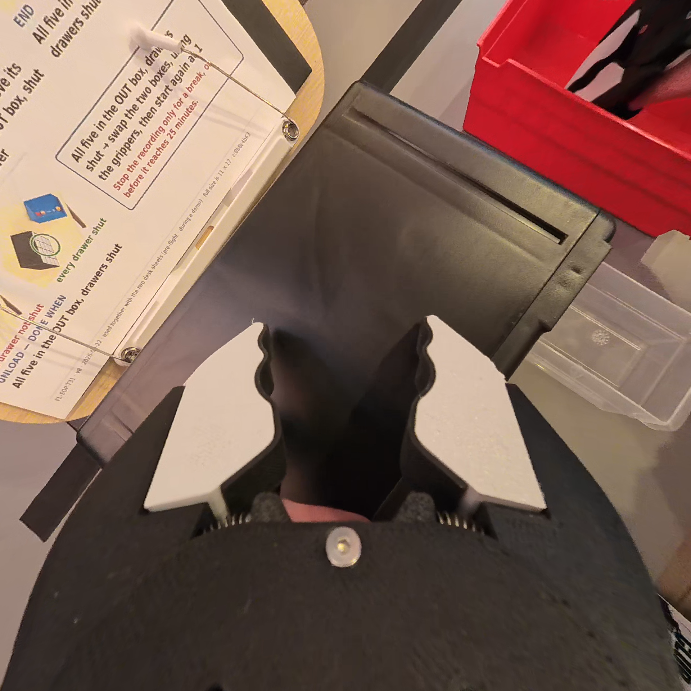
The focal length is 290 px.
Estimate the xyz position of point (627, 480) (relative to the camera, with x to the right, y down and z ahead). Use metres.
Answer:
(0.306, 0.146, 0.315)

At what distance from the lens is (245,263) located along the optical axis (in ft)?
0.51

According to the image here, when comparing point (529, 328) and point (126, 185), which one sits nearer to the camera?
point (529, 328)

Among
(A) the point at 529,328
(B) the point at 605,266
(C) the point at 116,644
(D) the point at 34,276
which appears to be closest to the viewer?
(C) the point at 116,644

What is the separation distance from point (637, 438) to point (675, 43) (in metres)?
0.36

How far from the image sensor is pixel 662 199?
29.5 centimetres

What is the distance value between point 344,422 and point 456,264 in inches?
3.75

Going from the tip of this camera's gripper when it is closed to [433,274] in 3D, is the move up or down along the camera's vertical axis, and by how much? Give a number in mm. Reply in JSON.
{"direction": "up", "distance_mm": 25}

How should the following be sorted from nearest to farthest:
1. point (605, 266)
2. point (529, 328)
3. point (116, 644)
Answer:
point (116, 644) < point (529, 328) < point (605, 266)

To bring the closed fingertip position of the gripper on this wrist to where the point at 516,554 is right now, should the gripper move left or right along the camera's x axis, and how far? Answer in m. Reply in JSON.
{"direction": "right", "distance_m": 0.029}

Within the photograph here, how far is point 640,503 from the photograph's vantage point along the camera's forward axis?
311mm

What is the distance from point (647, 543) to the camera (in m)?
0.31

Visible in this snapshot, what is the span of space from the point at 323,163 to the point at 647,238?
1.354 ft

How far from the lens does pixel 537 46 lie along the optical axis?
37.8 cm

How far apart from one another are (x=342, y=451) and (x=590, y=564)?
0.10 metres

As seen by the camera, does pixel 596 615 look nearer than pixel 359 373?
Yes

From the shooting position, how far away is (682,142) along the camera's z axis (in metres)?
0.35

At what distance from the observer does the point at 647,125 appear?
1.159 ft

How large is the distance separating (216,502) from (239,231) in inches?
5.47

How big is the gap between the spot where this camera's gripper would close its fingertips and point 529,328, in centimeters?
8.7

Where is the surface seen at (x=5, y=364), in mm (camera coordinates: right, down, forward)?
(-207, 11, 177)

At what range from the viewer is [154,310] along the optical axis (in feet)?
0.64

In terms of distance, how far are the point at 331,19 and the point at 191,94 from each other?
15.52 inches

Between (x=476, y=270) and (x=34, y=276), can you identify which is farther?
(x=34, y=276)

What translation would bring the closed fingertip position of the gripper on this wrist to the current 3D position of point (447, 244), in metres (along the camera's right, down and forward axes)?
(0.051, -0.041, 0.003)

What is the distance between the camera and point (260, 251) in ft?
0.51

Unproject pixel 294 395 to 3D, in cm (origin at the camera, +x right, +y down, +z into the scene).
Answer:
(-2.5, 2.5, 14.3)
